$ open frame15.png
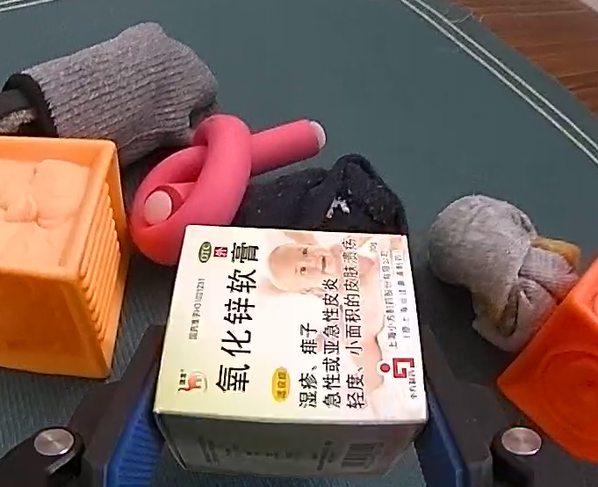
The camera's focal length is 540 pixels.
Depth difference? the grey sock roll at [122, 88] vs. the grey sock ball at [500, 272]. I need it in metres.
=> 0.025 m
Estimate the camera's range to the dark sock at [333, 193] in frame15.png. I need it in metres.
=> 0.167 m
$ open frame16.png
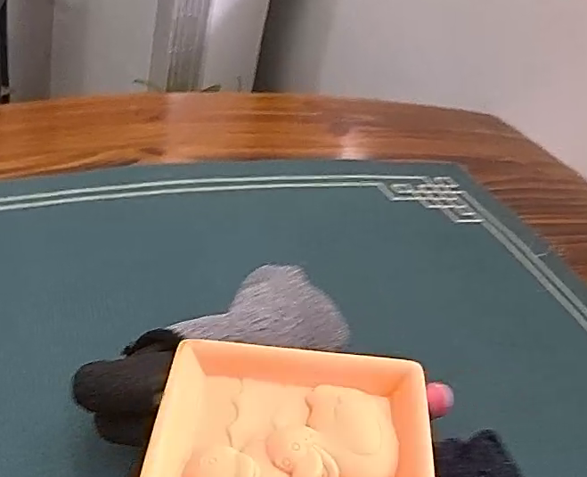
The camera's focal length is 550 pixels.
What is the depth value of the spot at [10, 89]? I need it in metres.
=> 1.392 m
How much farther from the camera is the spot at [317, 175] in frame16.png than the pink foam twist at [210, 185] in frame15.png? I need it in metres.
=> 0.274 m
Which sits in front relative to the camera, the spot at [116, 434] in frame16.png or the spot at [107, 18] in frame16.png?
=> The spot at [116, 434] in frame16.png
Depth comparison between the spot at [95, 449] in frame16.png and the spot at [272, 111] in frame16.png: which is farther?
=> The spot at [272, 111] in frame16.png
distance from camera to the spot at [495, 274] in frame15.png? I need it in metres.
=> 0.158 m
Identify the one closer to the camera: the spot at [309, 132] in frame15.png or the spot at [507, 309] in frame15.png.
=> The spot at [507, 309] in frame15.png
